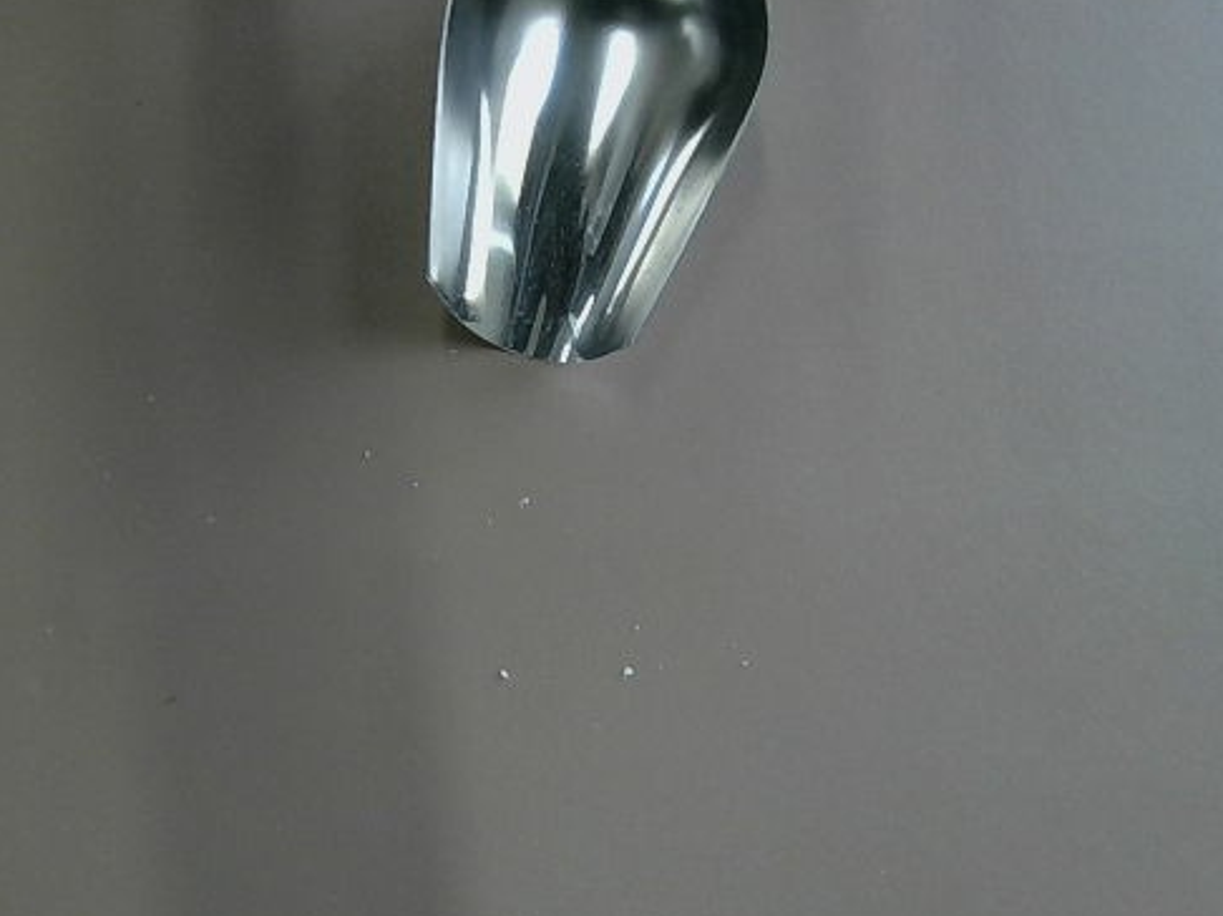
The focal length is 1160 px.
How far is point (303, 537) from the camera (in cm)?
37.5
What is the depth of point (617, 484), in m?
0.378
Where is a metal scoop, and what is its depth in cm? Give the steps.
Location: (587, 139)
Edges: (442, 50), (756, 89)
Size in the image = sqrt((756 - 442)^2 + (89 - 50)^2) = 316 px
Real size ≈ 9.5 cm
Distance from the camera = focal length * real size / size in the image = 1160 * 9.5 / 316 = 34.9 cm
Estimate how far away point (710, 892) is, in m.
0.370
